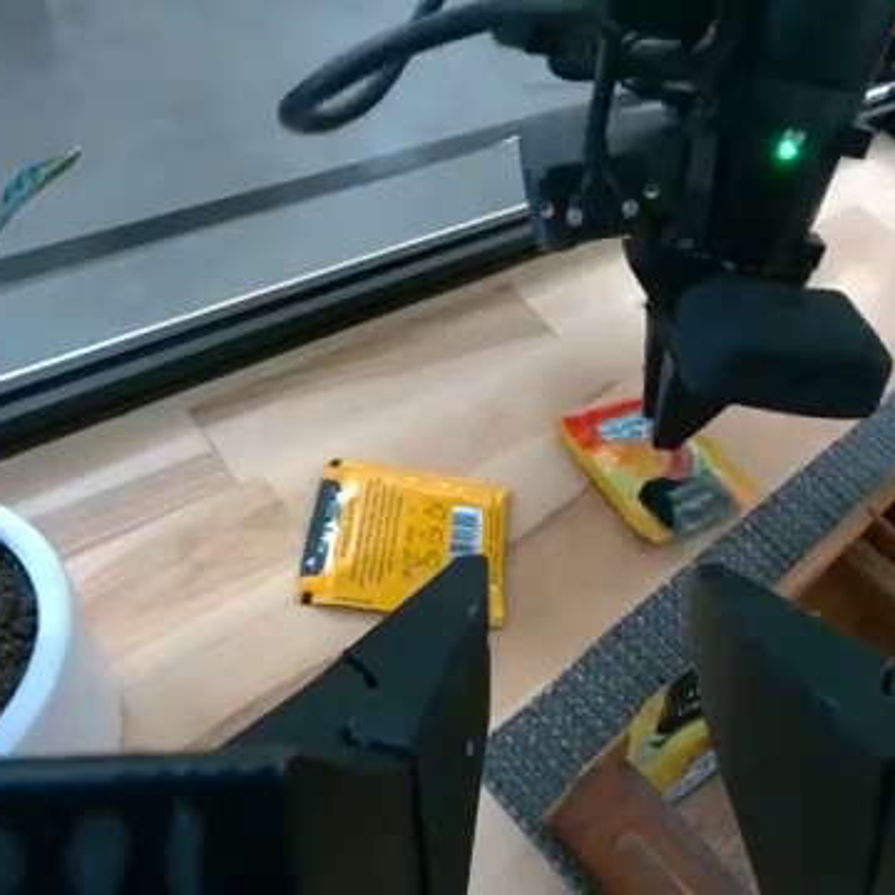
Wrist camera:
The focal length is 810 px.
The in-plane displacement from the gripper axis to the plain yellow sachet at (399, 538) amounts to 6.1 cm left and 8.0 cm down.
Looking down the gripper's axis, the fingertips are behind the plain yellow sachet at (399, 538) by 18.2 cm.
